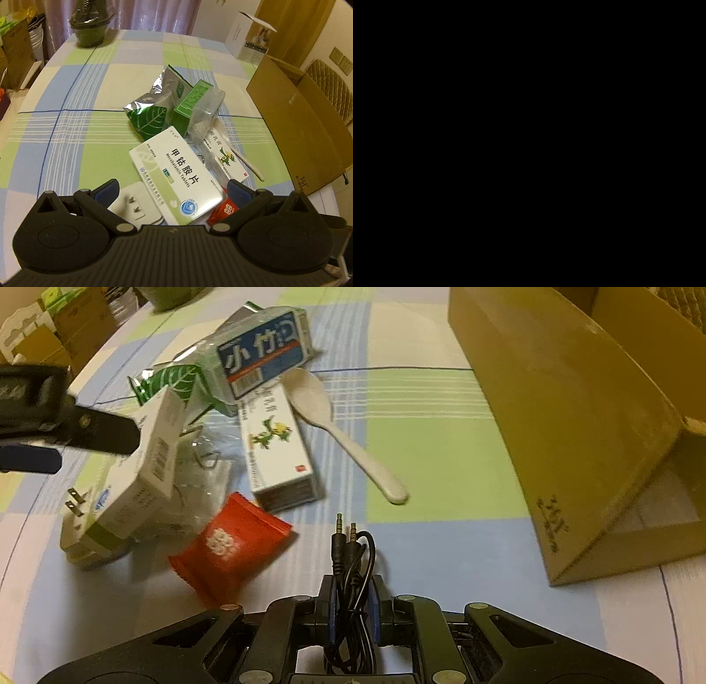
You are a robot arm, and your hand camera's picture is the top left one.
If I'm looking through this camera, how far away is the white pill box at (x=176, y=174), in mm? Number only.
184
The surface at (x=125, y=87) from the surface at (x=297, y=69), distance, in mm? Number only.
487
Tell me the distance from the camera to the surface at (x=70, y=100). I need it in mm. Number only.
280
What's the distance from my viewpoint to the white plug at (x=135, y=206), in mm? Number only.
174
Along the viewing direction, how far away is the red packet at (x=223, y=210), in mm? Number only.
204
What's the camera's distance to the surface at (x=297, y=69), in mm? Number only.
358
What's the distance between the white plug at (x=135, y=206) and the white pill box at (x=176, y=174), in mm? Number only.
61
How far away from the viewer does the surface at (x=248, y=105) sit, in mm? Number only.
385
